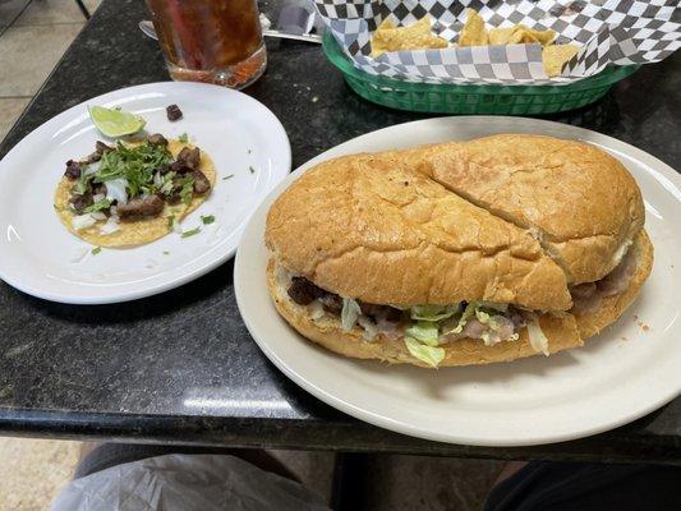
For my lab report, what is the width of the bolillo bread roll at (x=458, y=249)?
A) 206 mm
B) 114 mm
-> B) 114 mm
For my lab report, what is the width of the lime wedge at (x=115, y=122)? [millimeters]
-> 20 mm.
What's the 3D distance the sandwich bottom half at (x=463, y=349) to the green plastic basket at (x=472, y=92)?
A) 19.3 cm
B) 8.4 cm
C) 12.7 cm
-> A) 19.3 cm
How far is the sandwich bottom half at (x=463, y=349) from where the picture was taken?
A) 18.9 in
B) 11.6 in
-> A) 18.9 in
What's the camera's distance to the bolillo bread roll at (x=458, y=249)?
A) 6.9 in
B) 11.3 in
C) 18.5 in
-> C) 18.5 in
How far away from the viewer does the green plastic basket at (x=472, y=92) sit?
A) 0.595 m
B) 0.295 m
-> A) 0.595 m
